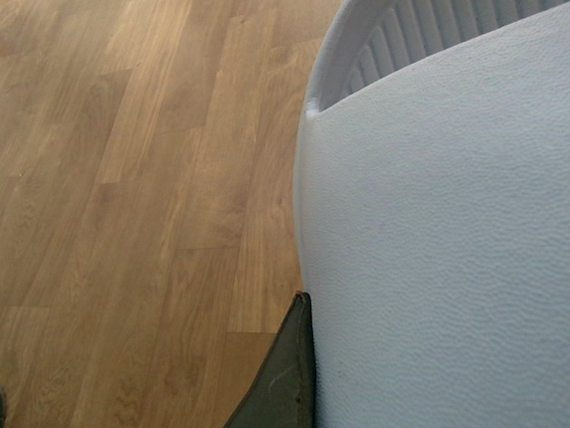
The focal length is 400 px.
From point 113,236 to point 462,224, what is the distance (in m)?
0.663

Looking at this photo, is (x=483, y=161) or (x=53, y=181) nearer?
(x=483, y=161)

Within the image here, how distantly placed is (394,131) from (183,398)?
49.8 cm

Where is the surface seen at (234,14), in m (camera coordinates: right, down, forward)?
(-0.104, -0.407, 0.812)

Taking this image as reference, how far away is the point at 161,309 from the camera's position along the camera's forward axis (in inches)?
21.56

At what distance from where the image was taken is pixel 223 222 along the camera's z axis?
22.74 inches

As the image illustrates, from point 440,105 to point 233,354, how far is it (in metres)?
0.466

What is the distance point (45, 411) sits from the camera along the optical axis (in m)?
0.544

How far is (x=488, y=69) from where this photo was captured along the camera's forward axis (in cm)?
6.2

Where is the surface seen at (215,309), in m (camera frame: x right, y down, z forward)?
(-0.091, 0.124, 0.517)

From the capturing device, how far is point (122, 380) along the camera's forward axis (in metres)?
0.521

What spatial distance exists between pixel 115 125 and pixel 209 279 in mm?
420

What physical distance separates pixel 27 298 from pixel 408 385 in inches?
29.59

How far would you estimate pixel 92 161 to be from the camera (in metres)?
0.753

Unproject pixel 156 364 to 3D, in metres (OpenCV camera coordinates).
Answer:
(-0.168, 0.197, 0.512)

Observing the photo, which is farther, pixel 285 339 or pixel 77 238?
pixel 77 238

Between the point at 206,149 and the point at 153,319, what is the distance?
282 mm

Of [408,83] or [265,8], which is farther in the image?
[265,8]

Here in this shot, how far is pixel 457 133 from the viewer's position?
6.1 centimetres

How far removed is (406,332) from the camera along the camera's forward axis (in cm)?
6.2

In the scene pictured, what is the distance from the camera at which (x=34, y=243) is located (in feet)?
2.317
